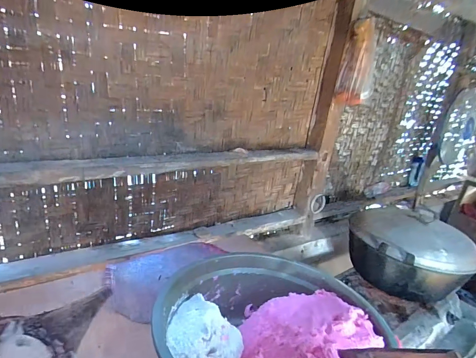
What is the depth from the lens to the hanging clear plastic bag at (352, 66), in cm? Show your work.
Opposite edges: (365, 17), (350, 105)
Physical size across the line of sight: about 32.3 cm
Size in pixels = sqrt((365 - 350)^2 + (105 - 17)^2) = 89 px
Focal length: about 320 px
Distance from the camera = focal length * physical size / size in pixels = 320 * 32.3 / 89 = 116.1 cm
